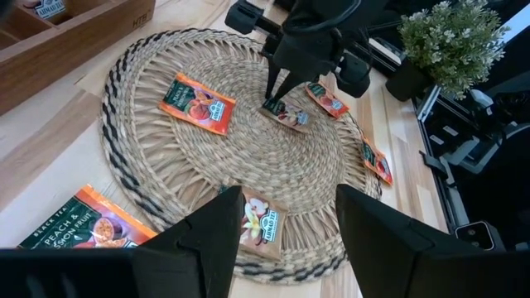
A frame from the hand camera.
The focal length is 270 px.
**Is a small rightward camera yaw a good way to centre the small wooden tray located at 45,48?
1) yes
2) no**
2) no

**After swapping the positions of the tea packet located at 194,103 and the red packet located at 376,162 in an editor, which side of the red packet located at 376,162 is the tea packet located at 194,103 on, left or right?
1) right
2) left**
1) right

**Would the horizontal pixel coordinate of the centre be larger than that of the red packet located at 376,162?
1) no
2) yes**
1) no

